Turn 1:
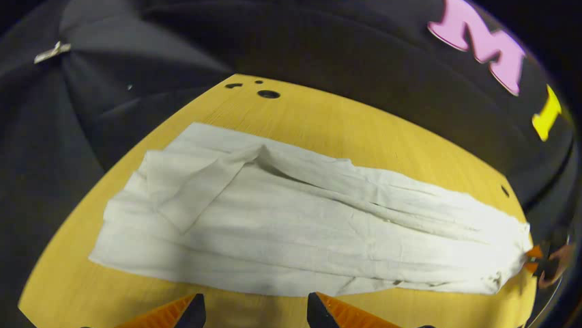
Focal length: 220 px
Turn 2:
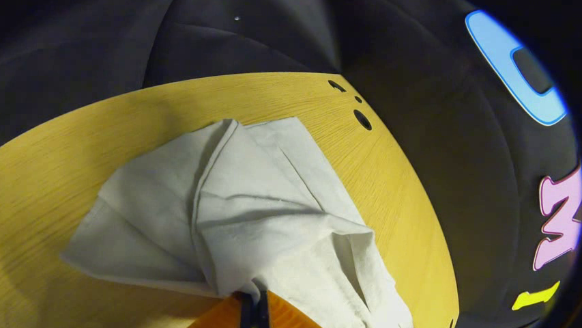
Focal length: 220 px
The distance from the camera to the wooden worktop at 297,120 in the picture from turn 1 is 44.9 cm.
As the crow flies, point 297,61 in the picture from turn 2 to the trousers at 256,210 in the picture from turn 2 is 51.9 cm.
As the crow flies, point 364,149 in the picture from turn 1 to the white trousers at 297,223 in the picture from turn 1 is 25.2 cm.
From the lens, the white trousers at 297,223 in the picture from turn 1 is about 22.6 cm away.
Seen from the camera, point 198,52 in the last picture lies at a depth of 41.2 cm.
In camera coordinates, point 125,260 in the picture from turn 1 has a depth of 14.6 cm.
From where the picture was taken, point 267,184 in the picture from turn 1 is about 25.9 cm away.
